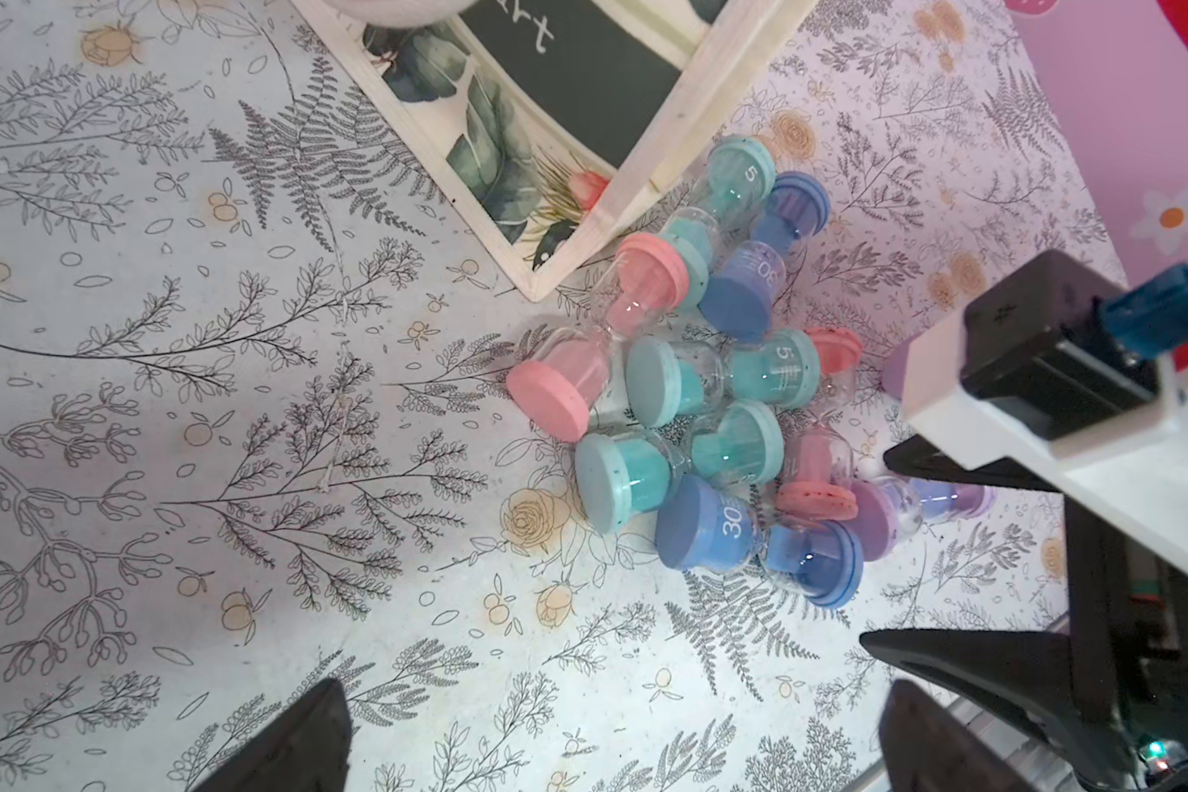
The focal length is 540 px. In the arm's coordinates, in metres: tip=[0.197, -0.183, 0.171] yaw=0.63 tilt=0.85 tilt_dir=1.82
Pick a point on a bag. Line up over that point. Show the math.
Bag: at (557, 33)
Spot straight below the gripper: (480, 625)
Offset right in the picture ≈ -0.005 m (measured in the arm's xy plane; from this camera angle, the point appears right of the landing spot)
Offset up in the picture ≈ 0.189 m
Picture right, in the arm's axes = (cos(yaw), sin(yaw)) = (cos(0.63), sin(0.63)) = (0.808, 0.589)
Picture up, in the arm's axes = (-sin(yaw), cos(yaw)) = (-0.589, 0.808)
Move = offset right × picture right + offset up × picture up = -0.005 × (0.808, 0.589) + 0.189 × (-0.589, 0.808) = (-0.115, 0.150) m
Target = tip + move = (0.197, -0.183) + (-0.115, 0.150) = (0.082, -0.033) m
Distance to move = √((-0.115)² + 0.150²) = 0.189 m
Lined up before the move (within 0.02 m)? 0.189 ≥ 0.02, so no
